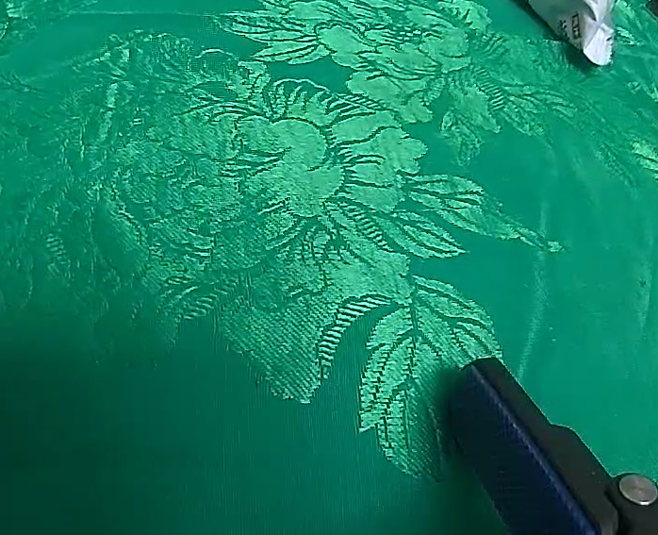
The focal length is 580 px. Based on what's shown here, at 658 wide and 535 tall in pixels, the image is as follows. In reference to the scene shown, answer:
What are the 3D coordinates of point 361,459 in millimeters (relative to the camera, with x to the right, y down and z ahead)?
(8, 38, 113)

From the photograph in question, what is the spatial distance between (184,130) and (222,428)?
78 millimetres

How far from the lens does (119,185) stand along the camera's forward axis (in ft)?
0.438

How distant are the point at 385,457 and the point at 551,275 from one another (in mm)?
64

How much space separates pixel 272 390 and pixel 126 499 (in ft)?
0.120

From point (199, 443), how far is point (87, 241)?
0.053 m

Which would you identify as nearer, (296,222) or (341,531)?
(341,531)

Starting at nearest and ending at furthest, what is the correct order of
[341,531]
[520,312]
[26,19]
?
[341,531] < [520,312] < [26,19]

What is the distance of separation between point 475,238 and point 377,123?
0.043 meters

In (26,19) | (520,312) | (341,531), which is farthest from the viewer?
(26,19)

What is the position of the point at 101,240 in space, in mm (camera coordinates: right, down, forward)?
(-51, -6, 125)

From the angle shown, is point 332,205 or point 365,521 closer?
point 365,521

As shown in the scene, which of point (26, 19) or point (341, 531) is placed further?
point (26, 19)

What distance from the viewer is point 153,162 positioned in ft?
0.455

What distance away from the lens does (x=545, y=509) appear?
0.081m

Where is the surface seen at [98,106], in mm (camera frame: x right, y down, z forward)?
(-62, -44, 144)

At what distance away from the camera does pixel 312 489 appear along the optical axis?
0.108 metres

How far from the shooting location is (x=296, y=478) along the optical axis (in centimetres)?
10.9

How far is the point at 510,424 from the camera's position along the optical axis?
0.096 meters

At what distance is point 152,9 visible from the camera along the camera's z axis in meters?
0.168

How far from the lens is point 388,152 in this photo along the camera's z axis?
0.505ft

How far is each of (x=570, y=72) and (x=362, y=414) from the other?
145 mm

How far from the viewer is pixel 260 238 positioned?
0.134 meters
